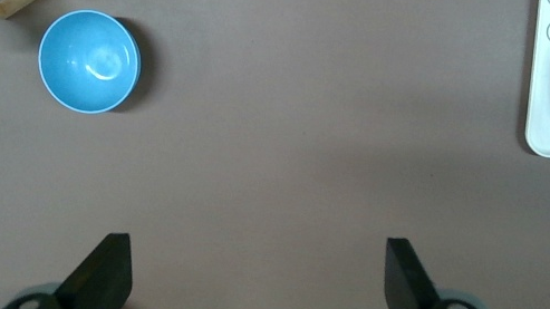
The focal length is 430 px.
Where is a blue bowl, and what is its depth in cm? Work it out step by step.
Location: (88, 56)
Opposite edges: (89, 10), (89, 113)
Apparent size = 113 - 10 = 103 px
Actual size ≈ 13.6 cm
Distance from the camera = focal length × actual size / apparent size = 430 × 13.6 / 103 = 56.8 cm
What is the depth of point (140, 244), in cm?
64.1
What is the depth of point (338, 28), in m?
0.60
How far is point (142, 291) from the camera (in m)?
0.65
